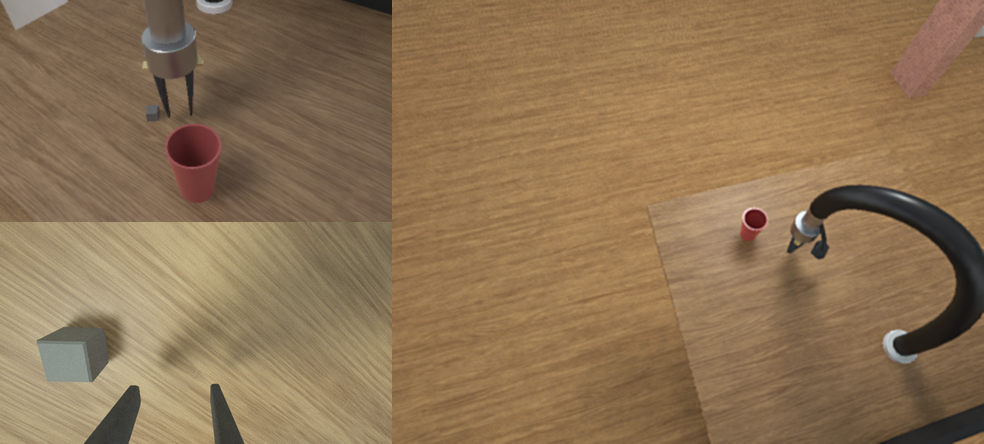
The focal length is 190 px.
For the spot at pixel (281,399) and the block at (73,354), whose distance to the camera is larger? Answer in a sentence. -> The spot at pixel (281,399) is farther.
Between the block at (73,354) and the spot at pixel (49,229), what's the distance? Answer in a sentence. -> I get 5.9 cm.
Find the distance between the spot at pixel (26,264) and the spot at pixel (190,385). Tell me briefly. -> approx 10.9 cm
Please tell me the depth of the spot at pixel (348,354) as seen from the camera. Tell me briefly. -> Depth: 11.6 cm.
